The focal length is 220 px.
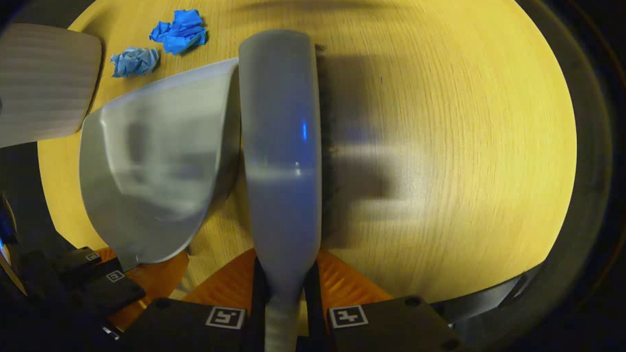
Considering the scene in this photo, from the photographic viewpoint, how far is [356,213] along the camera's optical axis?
0.483ft

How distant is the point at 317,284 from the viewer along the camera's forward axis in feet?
0.33

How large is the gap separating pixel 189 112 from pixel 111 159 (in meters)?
0.14

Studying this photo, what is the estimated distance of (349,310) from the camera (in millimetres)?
71

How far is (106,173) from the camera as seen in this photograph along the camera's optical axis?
0.539ft

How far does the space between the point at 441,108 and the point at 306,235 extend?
12.1 centimetres

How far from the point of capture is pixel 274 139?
87mm

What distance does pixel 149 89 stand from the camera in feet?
0.47

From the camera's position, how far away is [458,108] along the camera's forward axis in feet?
0.39

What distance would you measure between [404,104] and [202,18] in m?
0.18

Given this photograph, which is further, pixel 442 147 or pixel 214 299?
pixel 442 147

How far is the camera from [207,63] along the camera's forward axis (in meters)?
0.13

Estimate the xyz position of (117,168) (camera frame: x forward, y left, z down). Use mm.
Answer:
(170, 215, -7)

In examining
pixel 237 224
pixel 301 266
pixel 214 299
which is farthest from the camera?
pixel 237 224

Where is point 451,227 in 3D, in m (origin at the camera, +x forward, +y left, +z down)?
(0.140, -0.108, 0.045)

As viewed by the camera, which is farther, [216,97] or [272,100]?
[216,97]

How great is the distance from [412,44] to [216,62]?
0.472ft

